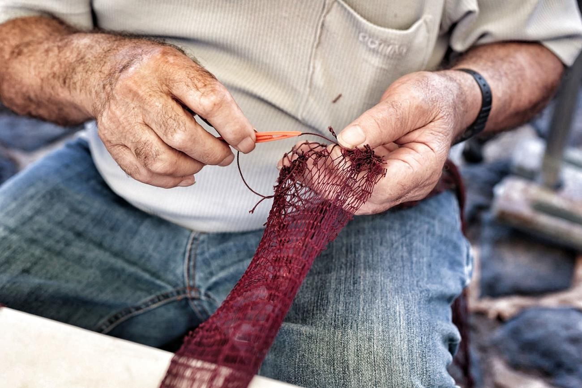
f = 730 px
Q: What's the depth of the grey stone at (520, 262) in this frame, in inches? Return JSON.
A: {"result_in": 42}
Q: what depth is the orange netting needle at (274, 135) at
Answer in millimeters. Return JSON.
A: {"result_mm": 593}
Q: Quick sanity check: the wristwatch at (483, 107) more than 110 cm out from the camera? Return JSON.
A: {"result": false}
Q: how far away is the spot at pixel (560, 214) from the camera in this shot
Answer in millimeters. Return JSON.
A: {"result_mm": 1096}
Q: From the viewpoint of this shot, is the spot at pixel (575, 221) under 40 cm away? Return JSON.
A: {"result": false}
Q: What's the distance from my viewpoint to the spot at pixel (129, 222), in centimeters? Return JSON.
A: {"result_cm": 73}
